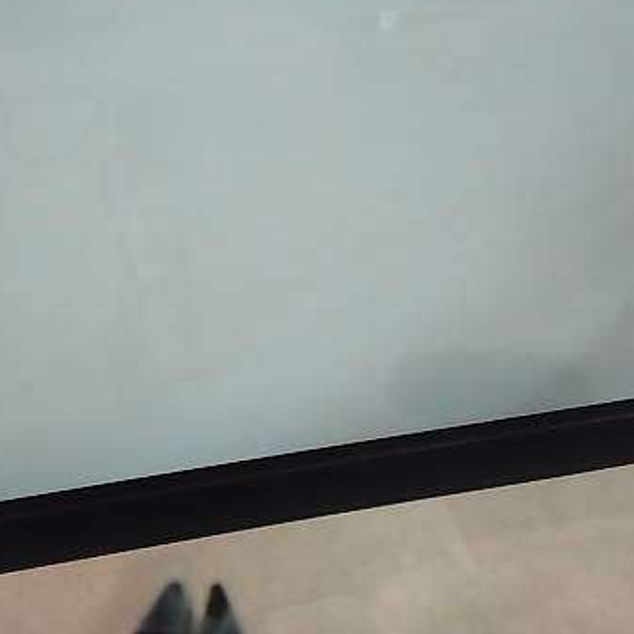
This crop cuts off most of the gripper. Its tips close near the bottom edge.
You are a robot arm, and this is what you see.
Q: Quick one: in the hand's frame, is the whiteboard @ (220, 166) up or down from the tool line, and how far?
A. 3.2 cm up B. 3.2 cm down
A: B
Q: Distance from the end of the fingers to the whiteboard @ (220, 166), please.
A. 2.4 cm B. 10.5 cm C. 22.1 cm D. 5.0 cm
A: C
